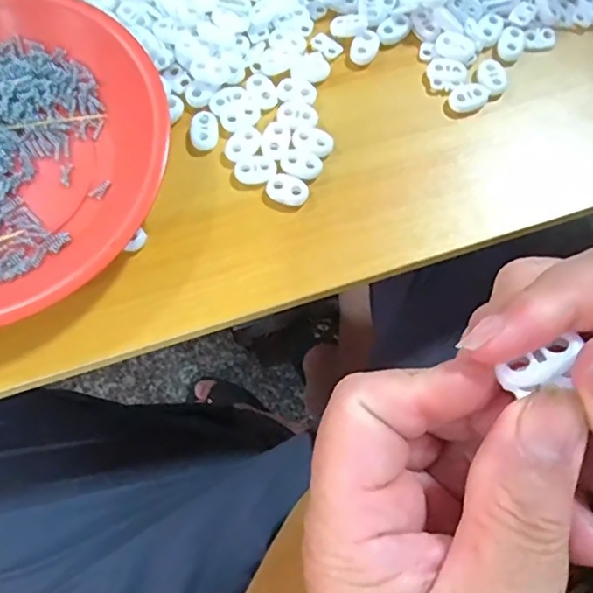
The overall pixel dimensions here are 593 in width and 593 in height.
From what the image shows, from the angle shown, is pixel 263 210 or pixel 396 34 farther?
pixel 396 34

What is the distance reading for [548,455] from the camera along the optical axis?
0.413ft

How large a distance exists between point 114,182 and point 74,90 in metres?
0.062

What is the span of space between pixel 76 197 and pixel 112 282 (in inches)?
2.08

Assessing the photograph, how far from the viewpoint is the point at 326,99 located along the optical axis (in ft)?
1.026

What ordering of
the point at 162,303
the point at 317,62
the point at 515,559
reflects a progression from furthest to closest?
1. the point at 317,62
2. the point at 162,303
3. the point at 515,559

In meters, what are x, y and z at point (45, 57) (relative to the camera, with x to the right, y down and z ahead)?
(-0.143, -0.136, 0.312)

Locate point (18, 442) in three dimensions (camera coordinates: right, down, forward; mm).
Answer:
(-188, 99, 372)

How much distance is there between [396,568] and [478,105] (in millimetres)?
261

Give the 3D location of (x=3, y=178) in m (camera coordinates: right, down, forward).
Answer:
(-0.155, -0.062, 0.291)

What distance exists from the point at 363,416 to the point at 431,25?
0.891 feet

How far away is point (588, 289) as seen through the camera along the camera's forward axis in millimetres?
129

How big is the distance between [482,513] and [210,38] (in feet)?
0.940

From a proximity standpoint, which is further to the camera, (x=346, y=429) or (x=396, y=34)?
(x=396, y=34)

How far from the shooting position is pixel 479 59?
0.323 meters

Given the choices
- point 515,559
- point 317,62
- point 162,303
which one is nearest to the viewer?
point 515,559

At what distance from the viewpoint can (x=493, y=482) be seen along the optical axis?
0.414 feet

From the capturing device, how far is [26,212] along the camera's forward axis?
28.8 centimetres

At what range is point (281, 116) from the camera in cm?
30.6

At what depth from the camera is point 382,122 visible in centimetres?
31.1

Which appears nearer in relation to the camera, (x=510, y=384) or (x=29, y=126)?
(x=510, y=384)

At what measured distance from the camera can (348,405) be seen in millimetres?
137

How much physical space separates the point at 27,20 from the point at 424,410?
0.315 m
